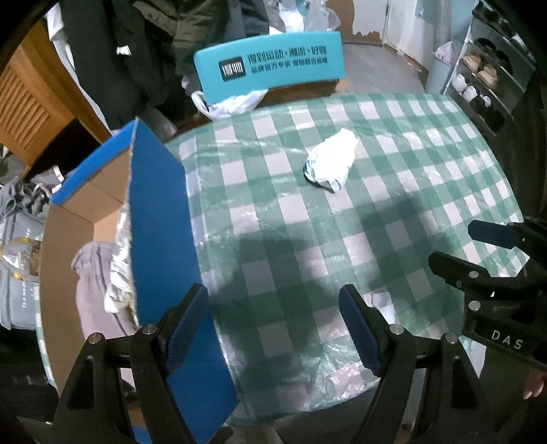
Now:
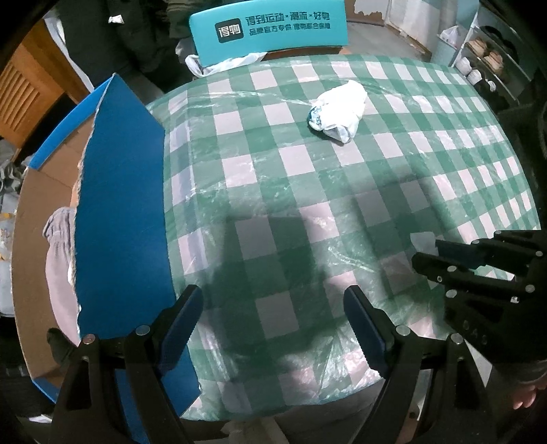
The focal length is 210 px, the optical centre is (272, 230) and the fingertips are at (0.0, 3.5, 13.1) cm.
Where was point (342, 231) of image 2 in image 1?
[330, 271]
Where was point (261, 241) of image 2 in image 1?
[263, 282]
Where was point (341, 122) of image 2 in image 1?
[331, 176]
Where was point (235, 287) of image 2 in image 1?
[241, 318]
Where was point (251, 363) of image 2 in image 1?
[254, 378]
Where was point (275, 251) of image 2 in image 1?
[274, 289]
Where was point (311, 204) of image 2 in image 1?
[305, 249]
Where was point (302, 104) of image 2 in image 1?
[299, 153]
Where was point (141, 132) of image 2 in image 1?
[166, 175]
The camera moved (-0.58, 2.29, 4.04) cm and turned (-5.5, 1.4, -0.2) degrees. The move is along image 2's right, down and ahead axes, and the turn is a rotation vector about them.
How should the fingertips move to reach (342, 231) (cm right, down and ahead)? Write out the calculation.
Match in image 1: (330, 271)
Lens distortion: too large to triangulate
Estimated depth ≈ 18.5 cm
Right of the camera ≈ 6.4 cm
Down from the camera ≈ 0.1 cm
From the fingertips = (right, down, depth) - fingertips = (6.4, 0.1, 18.5) - (0.0, 3.5, 13.1) = (6.4, -3.4, 5.4) cm
Between the fingers? no
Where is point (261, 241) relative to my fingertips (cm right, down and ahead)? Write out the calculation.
Match in image 1: (263, 282)
Lens distortion: small
With the camera's turn undone = (263, 282) rotated by (5.5, -1.4, 0.2) degrees = (258, 261)
Shift in y = 261 - 241 = 20 px
Pixels from centre = 261 - 230 = 31 px
Depth = (focal length * move down - pixels from centre * move ahead) / shift = (210 * 2.29 - 31 * 4.04) / 20 = (480.9 - 125.24) / 20 = 355.66 / 20 = 17.8 cm
Right of the camera = (x - centre x) * depth / focal length = (261 - 272) * 17.8 / 210 = -0.9 cm
Down from the camera = (y - centre y) * depth / focal length = (241 - 230) * 17.8 / 210 = 0.9 cm
From the fingertips = (right, down, depth) - fingertips = (-0.9, 0.9, 17.8) - (0.0, 3.5, 13.1) = (-0.9, -2.6, 4.7) cm
Between the fingers? no
